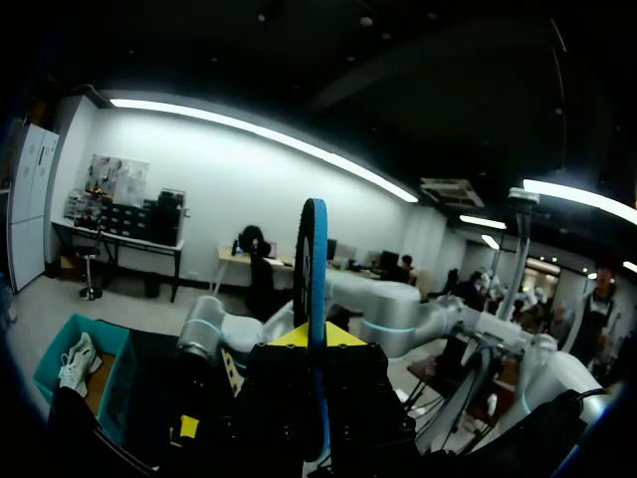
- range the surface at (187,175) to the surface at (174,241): 0.97 m
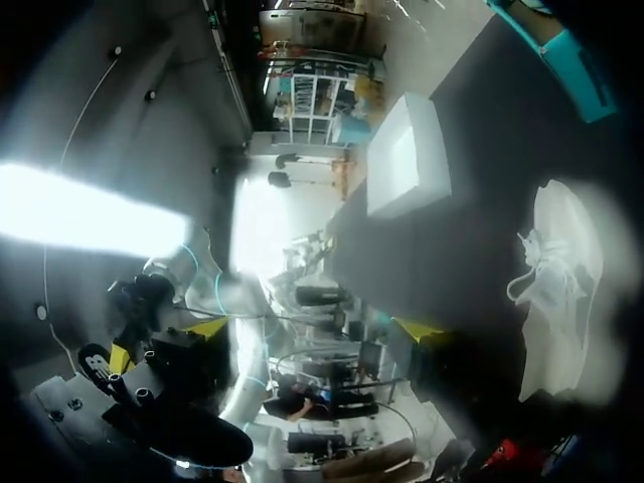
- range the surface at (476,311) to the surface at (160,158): 3.34 m
